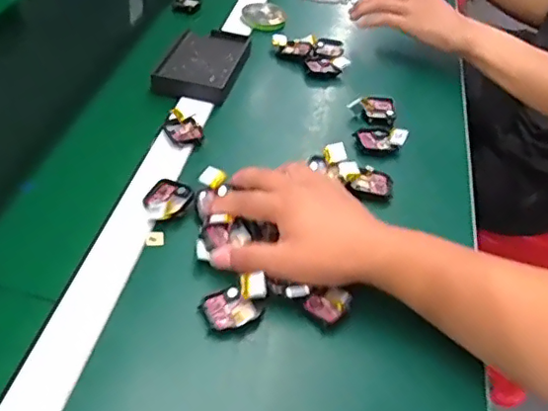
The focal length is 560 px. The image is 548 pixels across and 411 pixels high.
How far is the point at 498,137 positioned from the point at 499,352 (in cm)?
58.9

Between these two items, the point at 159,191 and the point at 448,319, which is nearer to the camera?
the point at 448,319

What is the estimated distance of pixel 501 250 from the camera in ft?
3.371

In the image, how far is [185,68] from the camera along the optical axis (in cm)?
68.8

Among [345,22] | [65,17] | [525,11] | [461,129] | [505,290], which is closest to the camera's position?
[505,290]

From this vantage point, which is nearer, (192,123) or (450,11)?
(192,123)

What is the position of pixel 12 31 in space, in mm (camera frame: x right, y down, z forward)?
(-611, -407, 1281)

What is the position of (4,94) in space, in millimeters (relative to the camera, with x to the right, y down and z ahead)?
(-633, -261, 1287)

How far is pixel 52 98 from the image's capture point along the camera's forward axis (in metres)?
1.368

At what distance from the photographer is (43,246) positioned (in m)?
0.494

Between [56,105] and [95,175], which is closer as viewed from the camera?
[95,175]

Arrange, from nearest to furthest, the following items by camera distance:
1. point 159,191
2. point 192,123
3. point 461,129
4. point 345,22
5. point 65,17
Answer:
point 159,191 < point 192,123 < point 461,129 < point 345,22 < point 65,17

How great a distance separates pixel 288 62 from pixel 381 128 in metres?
0.179

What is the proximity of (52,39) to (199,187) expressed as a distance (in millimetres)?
1019

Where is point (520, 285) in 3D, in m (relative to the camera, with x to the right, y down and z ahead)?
(0.174, 0.056, 0.411)

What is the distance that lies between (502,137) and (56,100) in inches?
40.13

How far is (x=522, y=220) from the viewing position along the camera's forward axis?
0.994 meters

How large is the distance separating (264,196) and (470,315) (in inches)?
7.36

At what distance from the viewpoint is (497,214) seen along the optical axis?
100.9cm

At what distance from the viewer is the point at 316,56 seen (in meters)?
0.763

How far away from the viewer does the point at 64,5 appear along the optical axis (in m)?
1.346

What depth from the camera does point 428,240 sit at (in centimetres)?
44.9

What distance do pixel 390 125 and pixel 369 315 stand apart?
275mm
